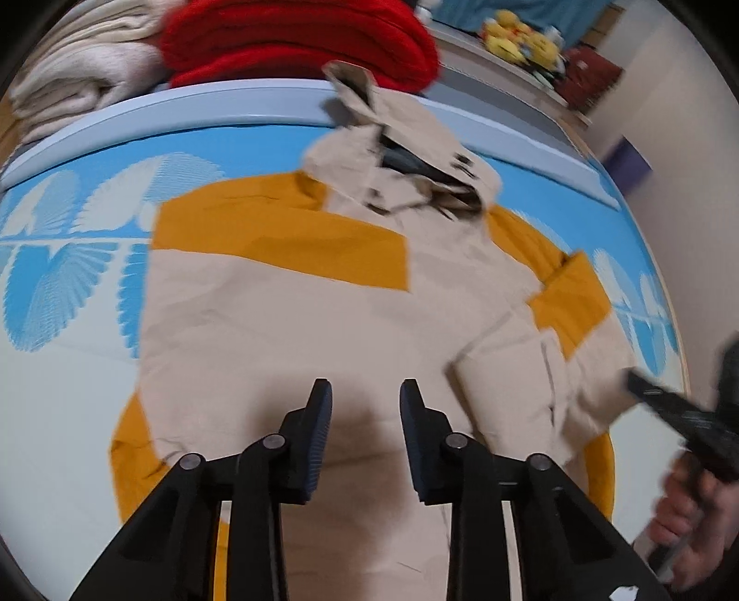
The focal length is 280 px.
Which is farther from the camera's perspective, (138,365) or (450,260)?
(450,260)

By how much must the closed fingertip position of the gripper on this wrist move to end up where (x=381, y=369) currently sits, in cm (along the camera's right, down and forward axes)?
(1.1, 1.3, 11.2)

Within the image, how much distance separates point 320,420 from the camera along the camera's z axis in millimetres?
95

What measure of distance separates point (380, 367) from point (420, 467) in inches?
6.69

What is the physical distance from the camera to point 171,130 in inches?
11.88

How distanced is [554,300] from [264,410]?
0.363 metres

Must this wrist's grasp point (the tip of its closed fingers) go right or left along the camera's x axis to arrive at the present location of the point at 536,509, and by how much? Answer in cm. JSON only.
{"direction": "right", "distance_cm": 4.4}

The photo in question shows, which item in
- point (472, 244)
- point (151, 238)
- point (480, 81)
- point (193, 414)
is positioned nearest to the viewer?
point (193, 414)

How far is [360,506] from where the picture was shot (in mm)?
194

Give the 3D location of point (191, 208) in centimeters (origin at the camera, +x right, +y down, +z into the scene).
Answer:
(-19.1, -11.4, 24.9)

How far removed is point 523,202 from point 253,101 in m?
0.499

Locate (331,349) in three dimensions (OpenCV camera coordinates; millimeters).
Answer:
(-31, 30, 235)

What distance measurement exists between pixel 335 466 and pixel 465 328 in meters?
0.186

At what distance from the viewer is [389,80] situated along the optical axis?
0.422m

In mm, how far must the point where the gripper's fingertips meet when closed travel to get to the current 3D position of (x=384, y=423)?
112

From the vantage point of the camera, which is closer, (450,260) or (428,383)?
(428,383)

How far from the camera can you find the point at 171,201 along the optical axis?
24.7cm

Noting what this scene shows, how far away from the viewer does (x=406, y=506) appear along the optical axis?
0.202m

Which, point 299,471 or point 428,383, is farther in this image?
point 428,383

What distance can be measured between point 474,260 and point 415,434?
0.938ft

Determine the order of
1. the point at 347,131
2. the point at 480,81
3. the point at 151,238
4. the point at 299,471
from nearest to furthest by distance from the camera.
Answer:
the point at 299,471, the point at 151,238, the point at 347,131, the point at 480,81

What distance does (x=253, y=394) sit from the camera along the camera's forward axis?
199 mm

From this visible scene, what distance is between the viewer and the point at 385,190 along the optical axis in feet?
1.034

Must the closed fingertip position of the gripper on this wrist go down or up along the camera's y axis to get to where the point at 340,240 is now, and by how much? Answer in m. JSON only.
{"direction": "up", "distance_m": 0.104}

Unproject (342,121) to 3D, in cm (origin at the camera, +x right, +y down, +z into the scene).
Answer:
(-4.2, -31.2, 38.6)

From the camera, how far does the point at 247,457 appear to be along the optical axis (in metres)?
0.069

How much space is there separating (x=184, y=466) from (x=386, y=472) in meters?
0.186
